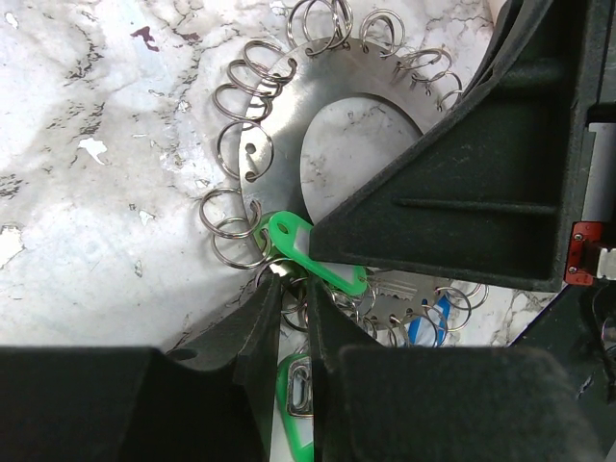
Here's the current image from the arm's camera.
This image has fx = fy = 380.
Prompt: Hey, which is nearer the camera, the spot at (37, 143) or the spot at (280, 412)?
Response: Going with the spot at (37, 143).

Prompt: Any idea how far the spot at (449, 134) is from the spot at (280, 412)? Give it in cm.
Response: I get 12.1 centimeters.

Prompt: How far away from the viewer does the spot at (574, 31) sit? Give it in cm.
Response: Maybe 9.7 centimeters.

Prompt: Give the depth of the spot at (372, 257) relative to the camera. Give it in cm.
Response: About 13.0 centimeters from the camera.

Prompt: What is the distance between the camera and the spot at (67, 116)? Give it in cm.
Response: The depth is 12.2 centimeters.

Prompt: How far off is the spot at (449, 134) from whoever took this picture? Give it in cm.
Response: Close to 11.4 centimeters.

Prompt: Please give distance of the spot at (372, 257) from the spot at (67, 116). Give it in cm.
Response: That's roughly 11.1 centimeters.

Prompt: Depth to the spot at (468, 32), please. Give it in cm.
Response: Depth: 23.7 centimeters.

